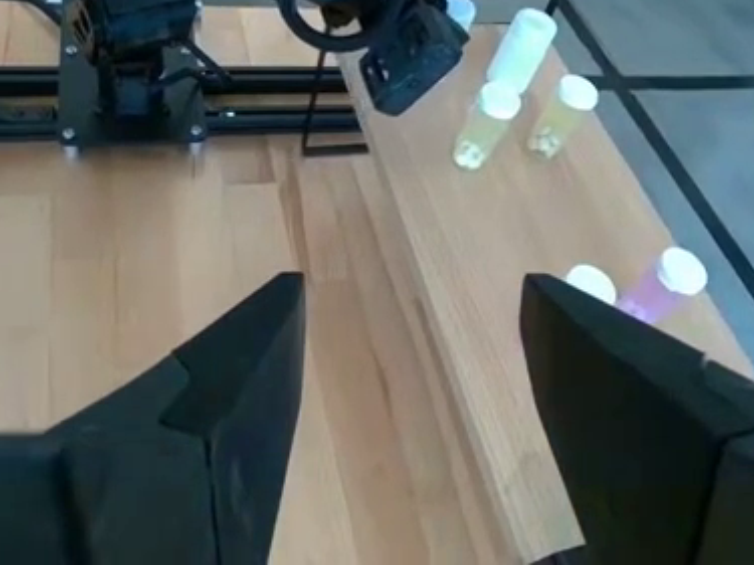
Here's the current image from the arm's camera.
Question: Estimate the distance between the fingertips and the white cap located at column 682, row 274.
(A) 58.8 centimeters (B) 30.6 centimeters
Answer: B

